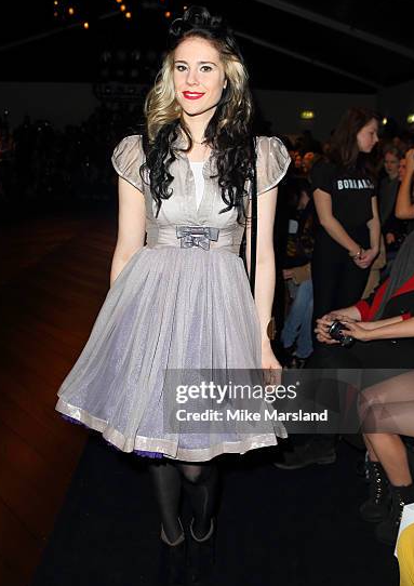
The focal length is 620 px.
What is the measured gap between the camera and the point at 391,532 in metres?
2.16

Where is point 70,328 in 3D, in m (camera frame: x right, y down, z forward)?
(-0.97, 0.25, 4.40)

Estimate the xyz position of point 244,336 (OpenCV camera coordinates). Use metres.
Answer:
(0.11, 0.13, 1.80)

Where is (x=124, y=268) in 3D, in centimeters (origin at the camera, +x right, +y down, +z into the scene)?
(-25, -7, 188)

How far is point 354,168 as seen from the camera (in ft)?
11.2

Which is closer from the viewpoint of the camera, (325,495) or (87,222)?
(325,495)

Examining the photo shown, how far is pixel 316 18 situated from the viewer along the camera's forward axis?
44.8ft

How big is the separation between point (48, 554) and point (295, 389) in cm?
122

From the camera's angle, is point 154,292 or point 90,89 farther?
point 90,89

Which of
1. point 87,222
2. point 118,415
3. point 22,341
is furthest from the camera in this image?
point 87,222

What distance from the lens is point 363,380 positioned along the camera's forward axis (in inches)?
94.3

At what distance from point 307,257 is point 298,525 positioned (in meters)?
1.93

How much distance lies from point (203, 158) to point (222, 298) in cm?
44

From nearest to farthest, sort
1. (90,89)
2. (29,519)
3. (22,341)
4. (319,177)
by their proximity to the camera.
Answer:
1. (29,519)
2. (319,177)
3. (22,341)
4. (90,89)

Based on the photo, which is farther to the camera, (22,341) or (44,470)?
(22,341)

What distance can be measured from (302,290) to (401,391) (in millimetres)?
1663

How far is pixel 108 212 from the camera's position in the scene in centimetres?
1140

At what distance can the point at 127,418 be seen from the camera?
67.1 inches

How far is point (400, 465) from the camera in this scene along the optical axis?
7.01 feet

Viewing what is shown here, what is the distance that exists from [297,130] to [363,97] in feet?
7.04

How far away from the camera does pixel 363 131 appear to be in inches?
131

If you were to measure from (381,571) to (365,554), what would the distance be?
0.09 meters

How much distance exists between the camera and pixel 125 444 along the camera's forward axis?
1678 mm
